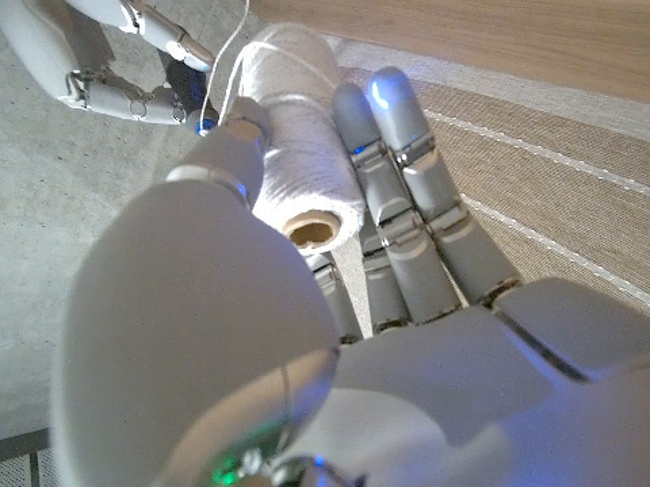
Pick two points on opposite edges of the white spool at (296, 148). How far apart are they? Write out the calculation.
Physical size ≈ 11.1 cm
Edge pixels: (273, 26), (317, 252)
Size in pixels = sqrt((317 - 273)^2 + (252 - 26)^2) = 230 px
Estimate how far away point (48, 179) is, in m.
0.80
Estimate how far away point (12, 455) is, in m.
1.06
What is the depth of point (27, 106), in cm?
71.1
